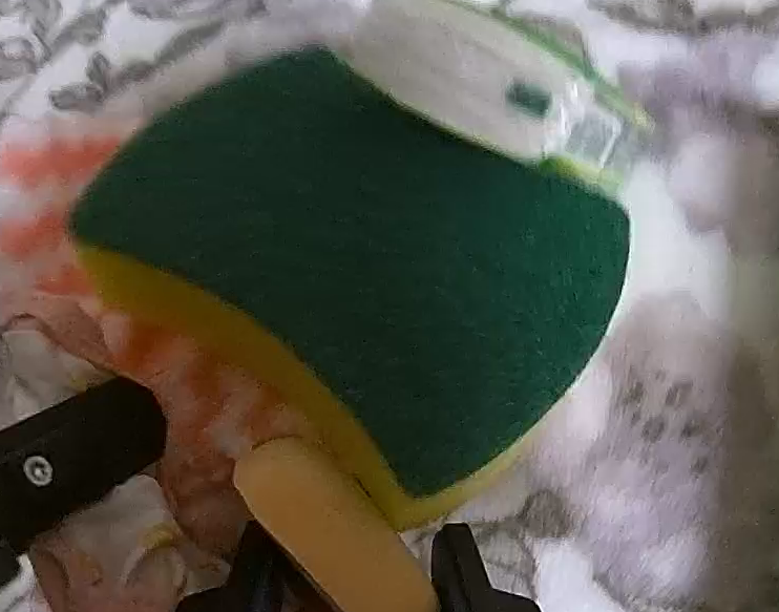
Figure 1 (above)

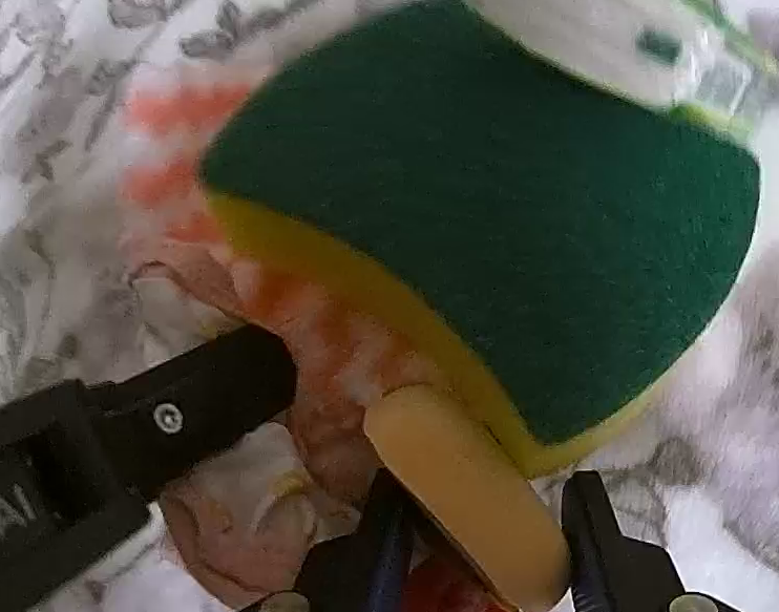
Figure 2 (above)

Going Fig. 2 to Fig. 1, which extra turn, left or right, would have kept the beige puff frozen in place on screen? left
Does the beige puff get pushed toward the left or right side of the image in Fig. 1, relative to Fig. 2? left
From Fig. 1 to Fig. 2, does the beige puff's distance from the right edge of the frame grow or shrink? shrink
